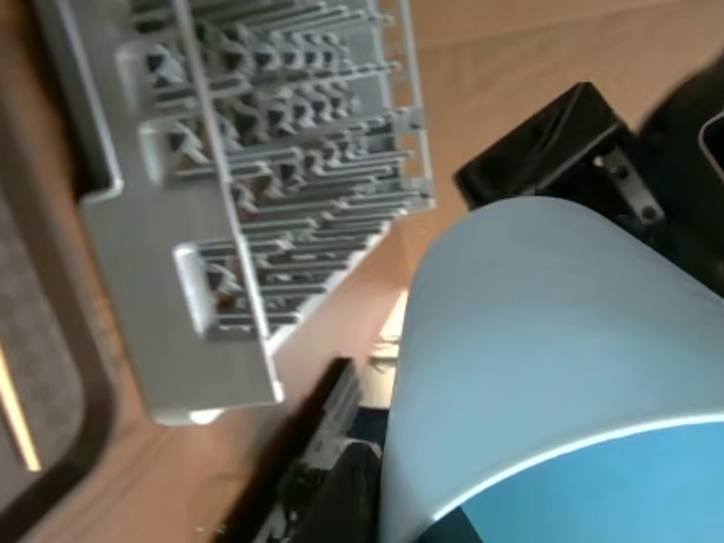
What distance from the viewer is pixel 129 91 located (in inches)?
11.63

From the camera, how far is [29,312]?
292 mm

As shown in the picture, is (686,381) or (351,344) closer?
(686,381)

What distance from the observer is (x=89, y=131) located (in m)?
0.314

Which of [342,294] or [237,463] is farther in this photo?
[342,294]

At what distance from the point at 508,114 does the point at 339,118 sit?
0.299 meters

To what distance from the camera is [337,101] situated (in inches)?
26.49

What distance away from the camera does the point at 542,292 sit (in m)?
0.092

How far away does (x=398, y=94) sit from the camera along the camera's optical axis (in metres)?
0.789

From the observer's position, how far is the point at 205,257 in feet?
1.074

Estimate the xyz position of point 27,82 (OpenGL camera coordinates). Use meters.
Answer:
(-0.181, 0.102, -0.300)

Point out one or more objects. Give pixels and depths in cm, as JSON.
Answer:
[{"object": "bowl", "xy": [594, 344], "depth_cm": 7.4}]

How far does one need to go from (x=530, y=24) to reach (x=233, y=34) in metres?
0.481

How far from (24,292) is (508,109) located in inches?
28.05

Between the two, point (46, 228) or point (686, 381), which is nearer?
point (686, 381)

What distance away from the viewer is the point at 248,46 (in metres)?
0.490

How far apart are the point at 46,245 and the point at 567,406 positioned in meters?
0.302

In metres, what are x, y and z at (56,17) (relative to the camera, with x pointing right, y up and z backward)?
(-0.161, 0.134, -0.290)
